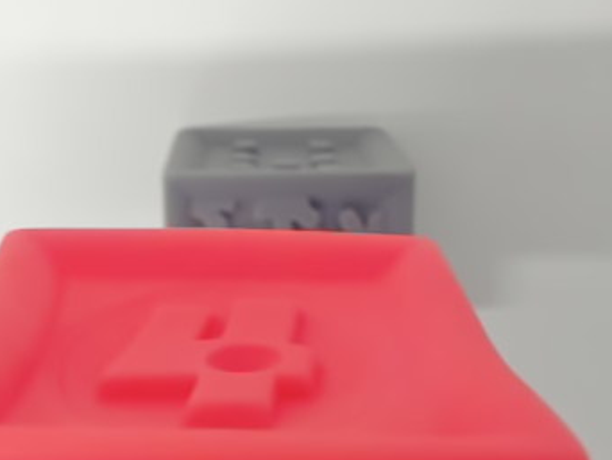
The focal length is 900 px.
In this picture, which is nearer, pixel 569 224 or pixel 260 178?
pixel 260 178

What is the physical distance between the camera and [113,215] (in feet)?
0.798

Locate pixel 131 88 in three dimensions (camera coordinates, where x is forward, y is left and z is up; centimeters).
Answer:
(23.5, 4.6, 3.7)

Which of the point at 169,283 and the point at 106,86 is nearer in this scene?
the point at 169,283

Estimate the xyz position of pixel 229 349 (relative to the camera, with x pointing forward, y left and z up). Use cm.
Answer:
(8.3, 0.7, -1.1)

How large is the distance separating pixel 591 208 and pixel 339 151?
73 mm

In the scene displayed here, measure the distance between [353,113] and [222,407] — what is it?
0.174 meters

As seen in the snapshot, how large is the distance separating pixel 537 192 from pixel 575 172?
1.1cm

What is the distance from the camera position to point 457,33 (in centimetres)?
23.6

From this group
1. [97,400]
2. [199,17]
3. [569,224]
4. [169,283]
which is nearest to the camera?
[97,400]

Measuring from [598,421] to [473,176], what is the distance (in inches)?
3.28

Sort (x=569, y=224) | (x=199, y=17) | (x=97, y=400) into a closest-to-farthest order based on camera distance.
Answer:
(x=97, y=400), (x=199, y=17), (x=569, y=224)

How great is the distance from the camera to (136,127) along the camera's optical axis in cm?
23.7

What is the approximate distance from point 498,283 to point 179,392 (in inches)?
7.48

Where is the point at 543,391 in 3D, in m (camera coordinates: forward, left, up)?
(0.265, -0.067, -0.046)

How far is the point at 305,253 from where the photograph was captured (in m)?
0.103

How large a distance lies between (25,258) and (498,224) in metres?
0.176

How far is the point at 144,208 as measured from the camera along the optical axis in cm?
24.3

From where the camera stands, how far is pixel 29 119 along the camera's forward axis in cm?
23.5

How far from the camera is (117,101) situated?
0.235m

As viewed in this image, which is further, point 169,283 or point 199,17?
point 199,17

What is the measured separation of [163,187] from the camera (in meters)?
0.191

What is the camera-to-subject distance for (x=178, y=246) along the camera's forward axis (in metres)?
0.100
